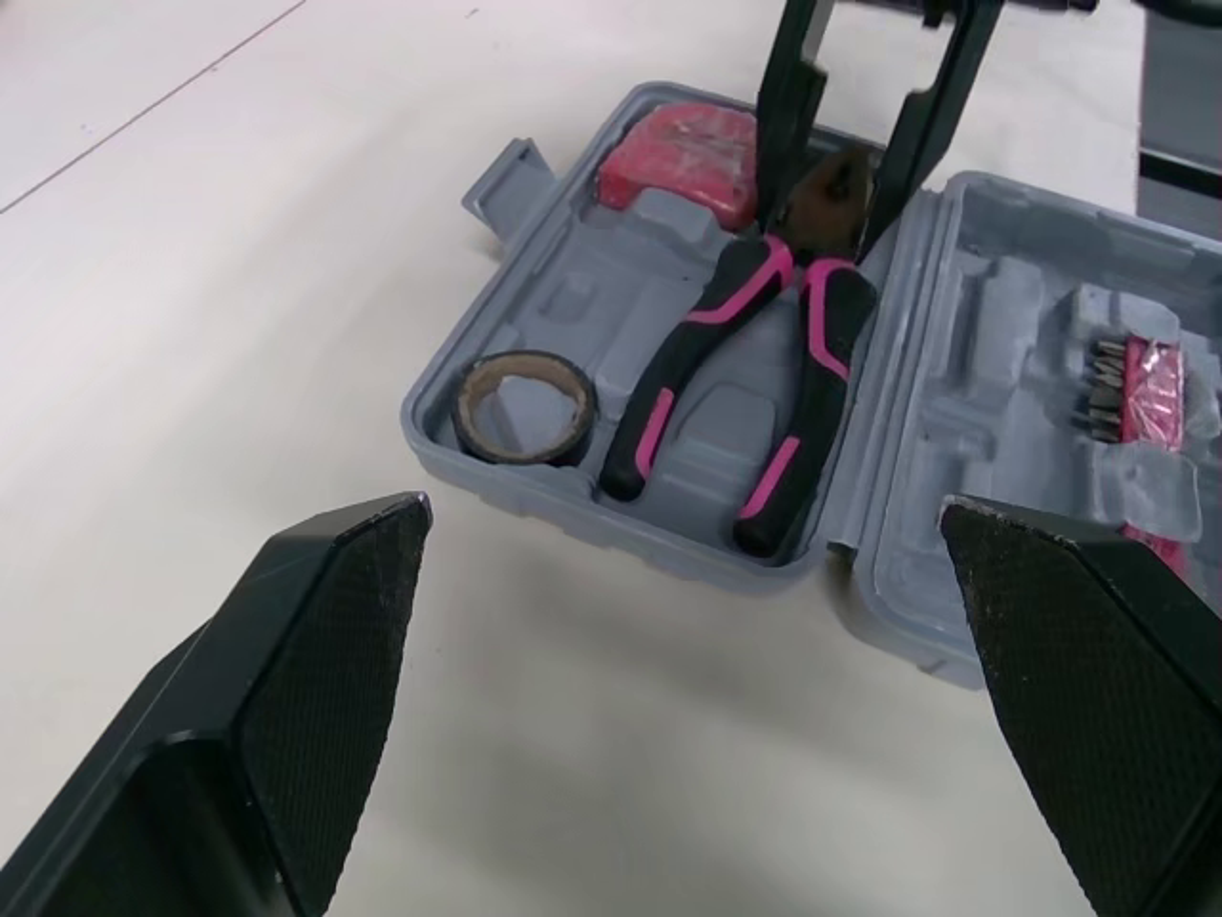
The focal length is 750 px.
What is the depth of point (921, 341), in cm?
23.7
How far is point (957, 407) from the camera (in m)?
0.23
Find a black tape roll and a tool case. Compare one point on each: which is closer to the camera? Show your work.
Black tape roll: at (485, 373), depth ≈ 22.6 cm
Tool case: at (999, 276), depth ≈ 25.6 cm
Compare the depths: 22.6 < 25.6
Closer to the camera: black tape roll
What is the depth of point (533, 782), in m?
0.17
